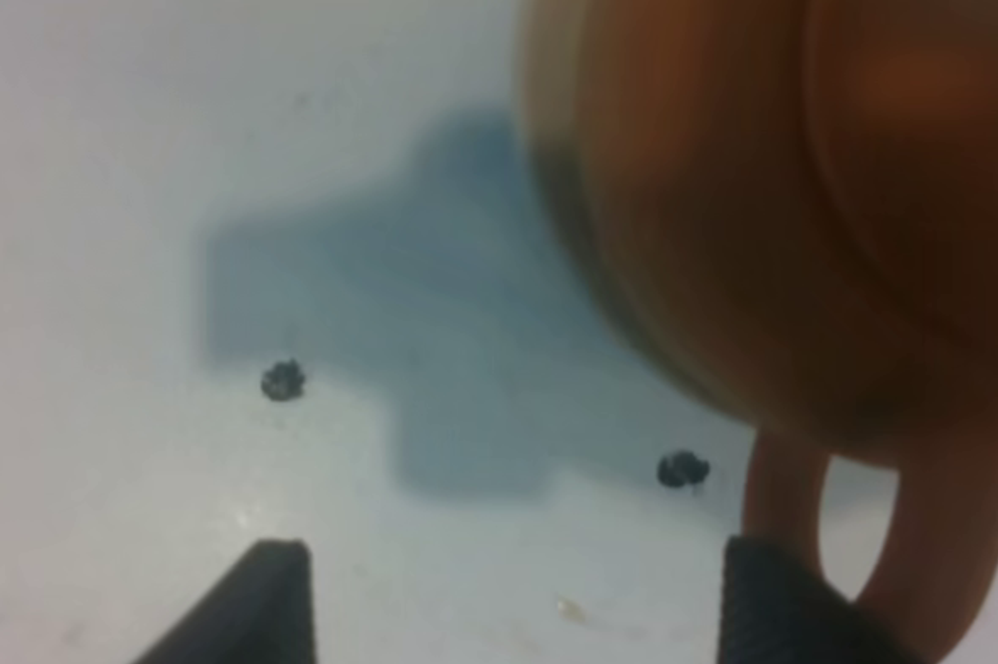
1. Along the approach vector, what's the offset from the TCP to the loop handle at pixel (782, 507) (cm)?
3.4 centimeters
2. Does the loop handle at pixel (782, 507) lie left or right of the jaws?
right
